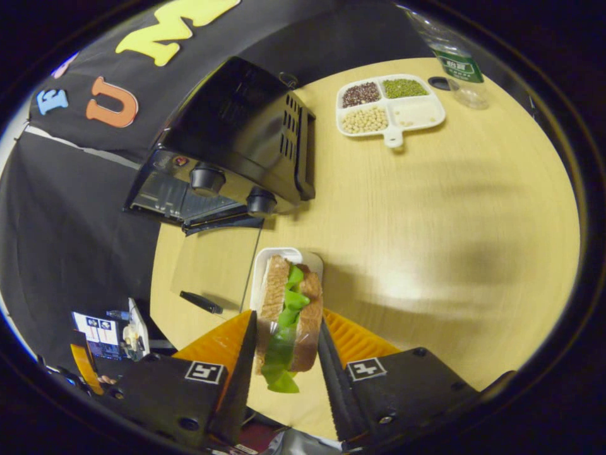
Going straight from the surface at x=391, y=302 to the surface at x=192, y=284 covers 16 inches.
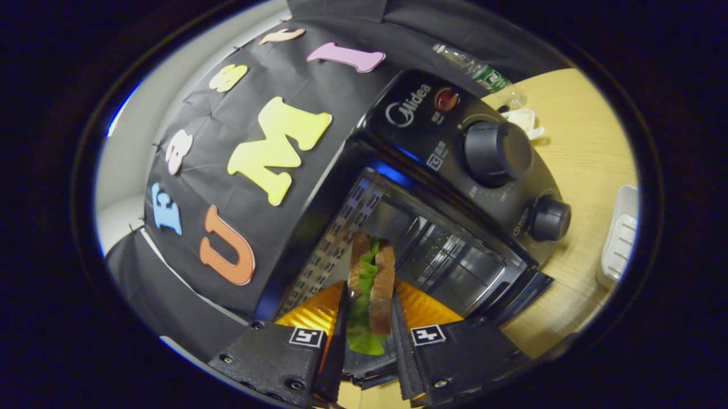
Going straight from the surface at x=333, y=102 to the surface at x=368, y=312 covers 25 inches.
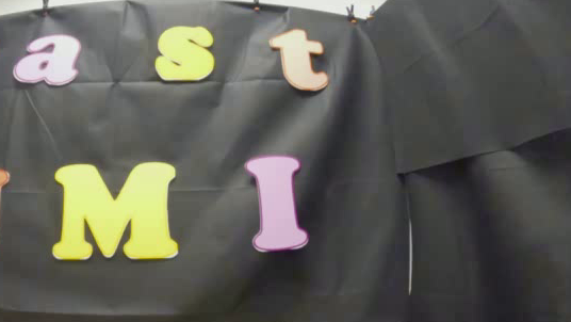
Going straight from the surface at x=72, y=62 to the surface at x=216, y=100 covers 20 inches.
